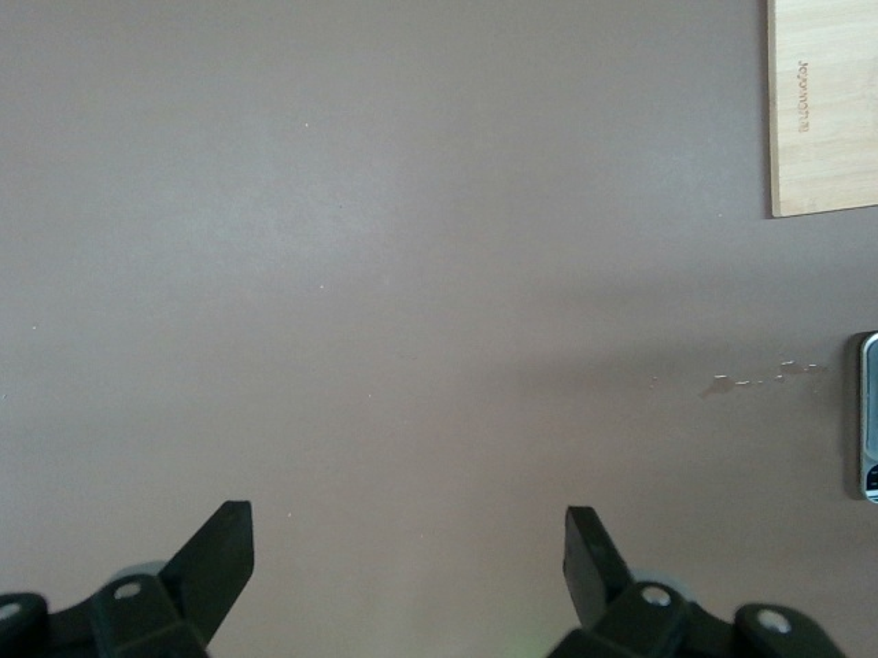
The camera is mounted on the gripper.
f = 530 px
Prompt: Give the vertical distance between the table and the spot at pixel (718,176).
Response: about 0.0 cm

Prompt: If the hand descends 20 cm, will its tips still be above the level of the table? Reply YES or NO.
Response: YES

